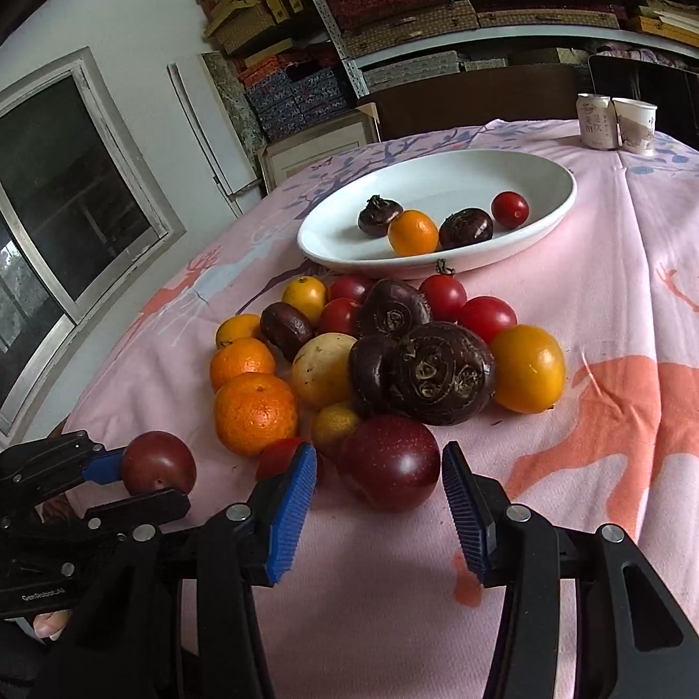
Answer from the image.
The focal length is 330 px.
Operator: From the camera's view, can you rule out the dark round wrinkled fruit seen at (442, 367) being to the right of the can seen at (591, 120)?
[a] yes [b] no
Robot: [a] yes
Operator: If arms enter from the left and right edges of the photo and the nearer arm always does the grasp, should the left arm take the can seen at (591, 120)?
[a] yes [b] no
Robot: [b] no
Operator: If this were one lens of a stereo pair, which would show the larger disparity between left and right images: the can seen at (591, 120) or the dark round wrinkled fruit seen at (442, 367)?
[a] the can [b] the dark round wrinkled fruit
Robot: [b] the dark round wrinkled fruit
